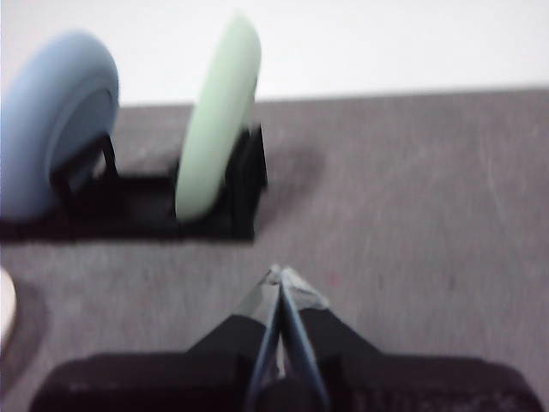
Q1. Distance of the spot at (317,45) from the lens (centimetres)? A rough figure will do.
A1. 70

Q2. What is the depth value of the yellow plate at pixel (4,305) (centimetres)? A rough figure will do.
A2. 28

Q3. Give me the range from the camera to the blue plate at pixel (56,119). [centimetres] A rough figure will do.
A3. 32

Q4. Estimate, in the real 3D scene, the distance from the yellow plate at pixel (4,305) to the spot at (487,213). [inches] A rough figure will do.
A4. 16

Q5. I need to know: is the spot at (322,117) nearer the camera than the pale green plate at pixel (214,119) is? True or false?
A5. False.

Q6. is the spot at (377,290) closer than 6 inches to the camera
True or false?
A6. False.

